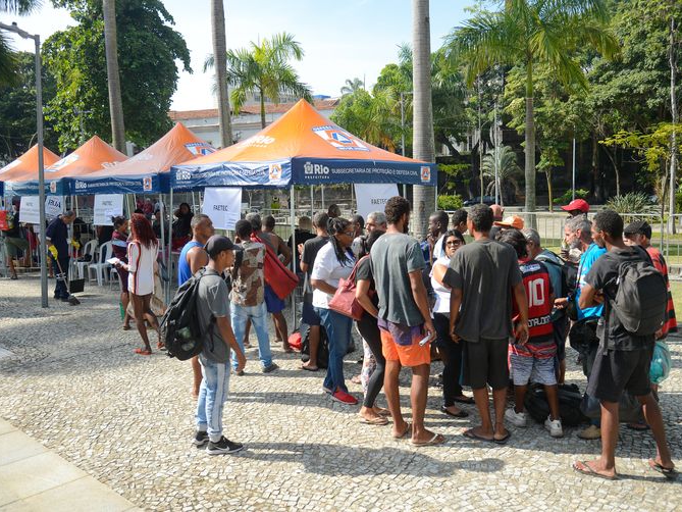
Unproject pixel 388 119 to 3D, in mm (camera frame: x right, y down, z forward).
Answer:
(3623, -10287, 44973)

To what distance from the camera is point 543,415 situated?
4948mm

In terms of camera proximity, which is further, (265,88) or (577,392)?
(265,88)

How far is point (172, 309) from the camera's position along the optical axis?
177 inches

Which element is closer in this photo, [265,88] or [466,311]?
[466,311]

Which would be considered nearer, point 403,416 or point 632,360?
point 632,360

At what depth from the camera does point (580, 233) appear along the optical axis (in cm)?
538

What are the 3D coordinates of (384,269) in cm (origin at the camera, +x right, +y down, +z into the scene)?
(33, 10, 454)

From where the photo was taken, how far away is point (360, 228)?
7.46m

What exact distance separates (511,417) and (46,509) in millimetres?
3585

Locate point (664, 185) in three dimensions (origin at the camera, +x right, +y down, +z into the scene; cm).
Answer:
(1295, -284, 2376)

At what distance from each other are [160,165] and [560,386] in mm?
8659

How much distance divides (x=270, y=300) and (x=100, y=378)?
2.11m

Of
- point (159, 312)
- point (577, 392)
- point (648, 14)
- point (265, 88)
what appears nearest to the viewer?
point (577, 392)

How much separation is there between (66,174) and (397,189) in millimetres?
8599

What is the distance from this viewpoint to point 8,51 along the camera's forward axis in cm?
2393

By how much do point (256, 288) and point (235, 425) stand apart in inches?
64.6

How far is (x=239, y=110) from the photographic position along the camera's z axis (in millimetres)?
28570

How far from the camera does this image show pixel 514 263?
4451 millimetres

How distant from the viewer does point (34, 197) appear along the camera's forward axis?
1363 centimetres

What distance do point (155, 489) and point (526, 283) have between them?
3.18 metres

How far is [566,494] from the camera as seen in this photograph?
386 centimetres

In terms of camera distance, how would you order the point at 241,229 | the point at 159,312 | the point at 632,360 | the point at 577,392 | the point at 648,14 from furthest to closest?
the point at 648,14
the point at 159,312
the point at 241,229
the point at 577,392
the point at 632,360
